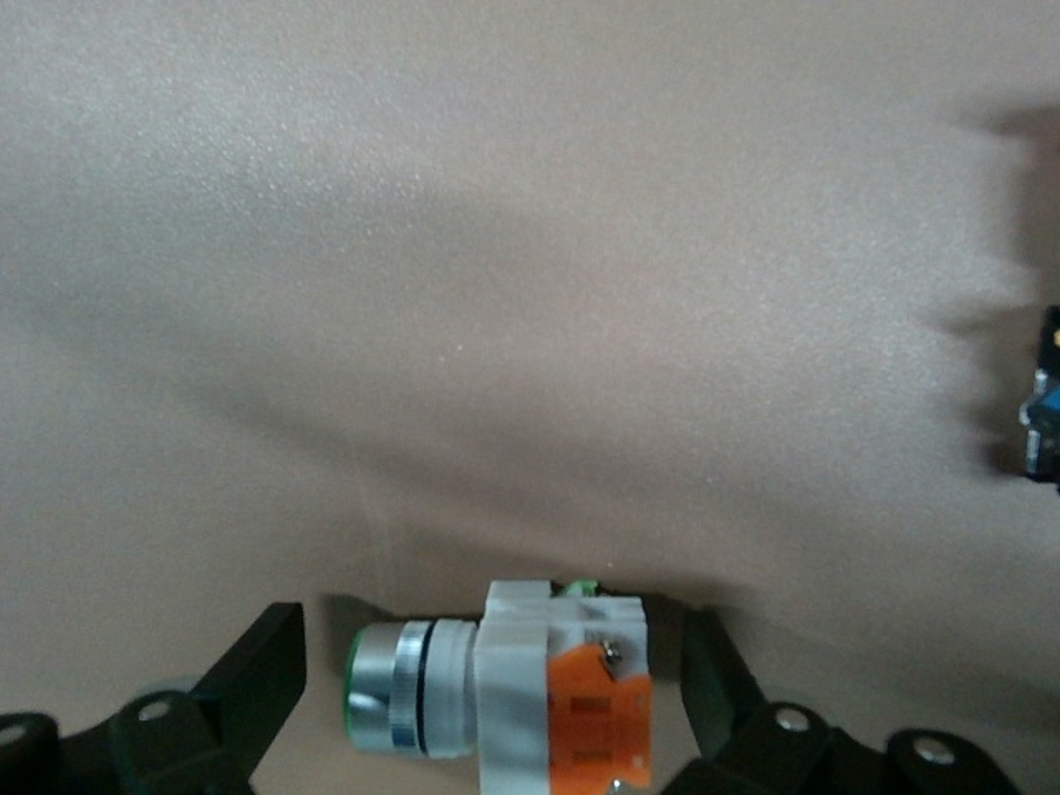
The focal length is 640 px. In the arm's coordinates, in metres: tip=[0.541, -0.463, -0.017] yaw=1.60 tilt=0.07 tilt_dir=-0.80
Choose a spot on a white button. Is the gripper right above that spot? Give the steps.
White button: pixel (497, 694)
Going straight down, the gripper lands at: (494, 647)
Error right in the picture ≈ 0.005 m
Error up in the picture ≈ 0.012 m (measured parallel to the ground, though from here the point appears below the landing spot)
Picture right, in the arm's axes = (cos(yaw), sin(yaw)) = (cos(1.60), sin(1.60)) = (-0.029, 1.000)
Picture up, in the arm's axes = (-sin(yaw), cos(yaw)) = (-1.000, -0.029)
Move = error right × picture right + error up × picture up = 0.005 × (-0.029, 1.000) + 0.012 × (-1.000, -0.029) = (-0.012, 0.005) m
Target = tip + move = (0.541, -0.463) + (-0.012, 0.005) = (0.529, -0.458) m
Length of the move = √((-0.012)² + 0.005²) = 0.013 m
Lined up (within 0.02 m)? 0.013 < 0.02, so yes
